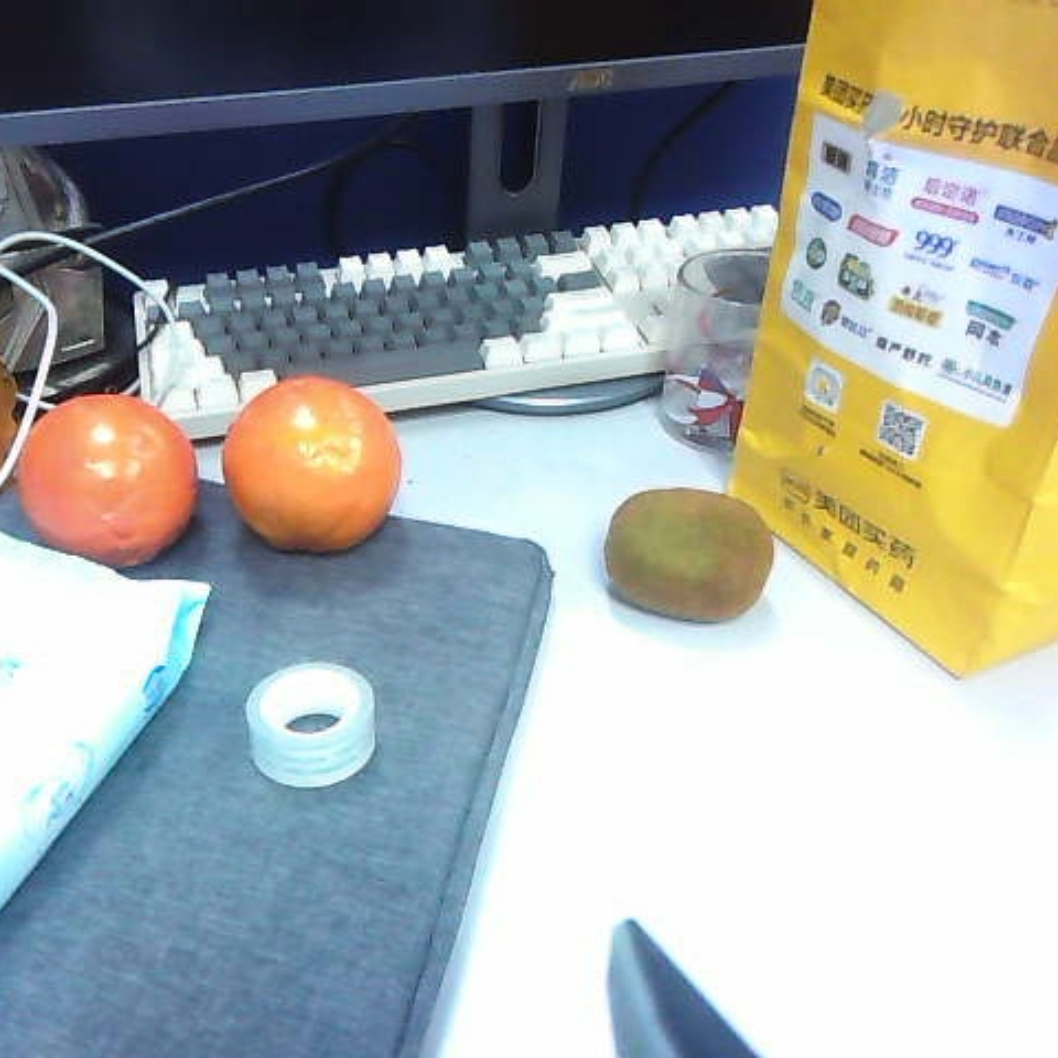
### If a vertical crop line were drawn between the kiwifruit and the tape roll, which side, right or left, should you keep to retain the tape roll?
left

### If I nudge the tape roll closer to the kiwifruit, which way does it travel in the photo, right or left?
right

